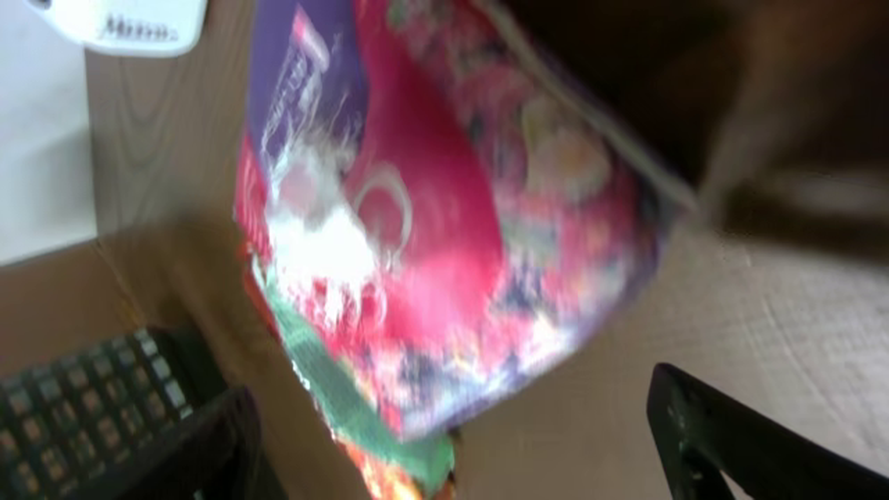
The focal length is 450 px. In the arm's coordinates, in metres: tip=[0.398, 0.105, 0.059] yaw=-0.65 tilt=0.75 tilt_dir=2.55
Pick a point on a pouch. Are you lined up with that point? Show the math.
Pouch: pixel (445, 209)
Spot straight below the gripper: (486, 375)
Gap right in the picture ≈ -0.007 m
Gap up in the picture ≈ 0.041 m
Picture right, in the arm's axes = (cos(yaw), sin(yaw)) = (cos(-0.65), sin(-0.65)) = (0.796, -0.605)
Picture up, in the arm's axes = (-sin(yaw), cos(yaw)) = (0.605, 0.796)
Move = gap right · picture right + gap up · picture up = -0.007 · (0.796, -0.605) + 0.041 · (0.605, 0.796) = (0.019, 0.037) m
Target = tip + move = (0.398, 0.105) + (0.019, 0.037) = (0.417, 0.142) m
Distance to move = √(0.019² + 0.037²) = 0.042 m
Lined up (within 0.02 m)? 0.042 ≥ 0.02, so no
